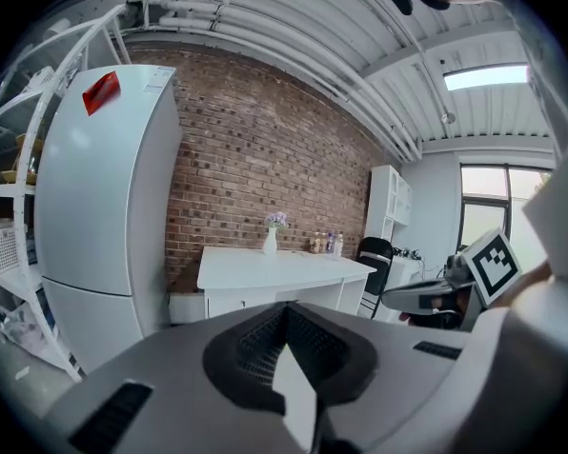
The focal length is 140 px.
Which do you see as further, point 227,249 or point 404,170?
point 404,170

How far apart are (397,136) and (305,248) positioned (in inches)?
89.41

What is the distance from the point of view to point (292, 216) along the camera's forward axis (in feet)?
4.256

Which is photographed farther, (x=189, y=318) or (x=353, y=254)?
(x=353, y=254)

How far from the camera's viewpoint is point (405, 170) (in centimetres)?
229.8

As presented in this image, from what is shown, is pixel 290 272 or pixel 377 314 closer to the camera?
pixel 290 272

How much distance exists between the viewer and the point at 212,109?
2.851ft

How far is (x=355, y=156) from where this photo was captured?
163.6 cm

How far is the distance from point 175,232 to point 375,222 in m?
2.072

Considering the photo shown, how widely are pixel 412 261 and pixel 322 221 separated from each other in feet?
4.808

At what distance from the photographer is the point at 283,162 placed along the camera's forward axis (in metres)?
1.197

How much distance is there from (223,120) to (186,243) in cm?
96.3

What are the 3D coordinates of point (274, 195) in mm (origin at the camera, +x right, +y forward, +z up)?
(-77, 1198, 266)

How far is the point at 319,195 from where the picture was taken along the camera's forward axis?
4.661ft

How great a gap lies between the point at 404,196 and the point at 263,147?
221.6cm

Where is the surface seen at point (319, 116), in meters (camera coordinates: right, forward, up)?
(0.378, 1.325, 1.201)

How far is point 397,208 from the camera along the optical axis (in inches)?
69.36

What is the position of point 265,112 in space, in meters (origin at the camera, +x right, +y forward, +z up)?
(-0.162, 1.061, 0.989)

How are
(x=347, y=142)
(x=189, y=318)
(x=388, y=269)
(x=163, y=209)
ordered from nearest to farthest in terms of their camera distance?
(x=163, y=209)
(x=189, y=318)
(x=388, y=269)
(x=347, y=142)

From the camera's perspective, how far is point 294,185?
127.1cm

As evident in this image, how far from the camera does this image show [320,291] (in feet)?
3.536

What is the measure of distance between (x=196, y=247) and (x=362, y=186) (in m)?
1.992

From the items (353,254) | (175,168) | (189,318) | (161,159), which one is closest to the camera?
(161,159)
